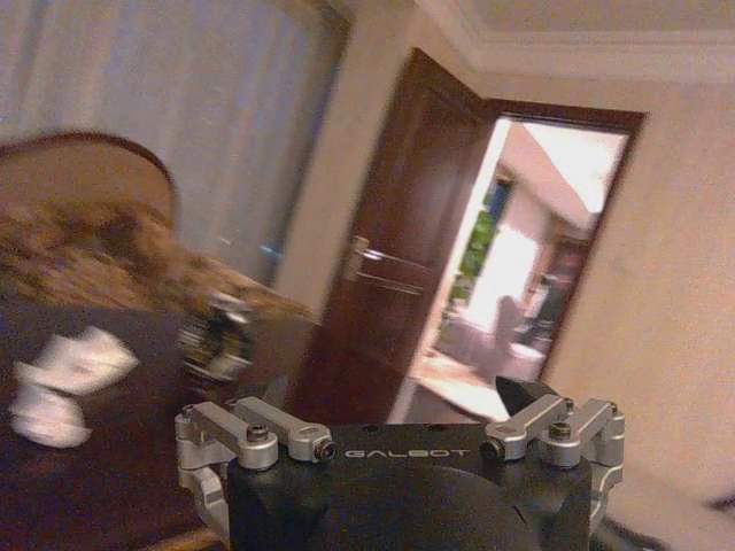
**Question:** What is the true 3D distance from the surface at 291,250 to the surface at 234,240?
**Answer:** 0.54 m

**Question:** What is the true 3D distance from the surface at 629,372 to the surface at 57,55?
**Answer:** 3.14 m

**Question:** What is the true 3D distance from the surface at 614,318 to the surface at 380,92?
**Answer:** 1.74 m

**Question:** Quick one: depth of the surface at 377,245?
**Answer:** 2.54 m

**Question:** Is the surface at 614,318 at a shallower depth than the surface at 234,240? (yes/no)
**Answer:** yes

